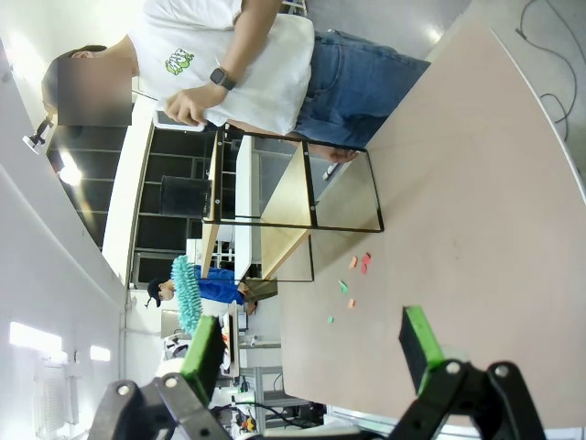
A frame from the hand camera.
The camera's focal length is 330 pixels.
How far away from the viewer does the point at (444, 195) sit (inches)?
19.1 in.
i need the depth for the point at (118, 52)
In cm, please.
63.9 cm.
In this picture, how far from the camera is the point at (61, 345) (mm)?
2533 mm.
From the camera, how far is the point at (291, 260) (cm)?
120.5 cm.
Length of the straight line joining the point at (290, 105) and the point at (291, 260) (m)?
0.615 m.
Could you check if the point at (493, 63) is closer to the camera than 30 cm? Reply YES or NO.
NO.
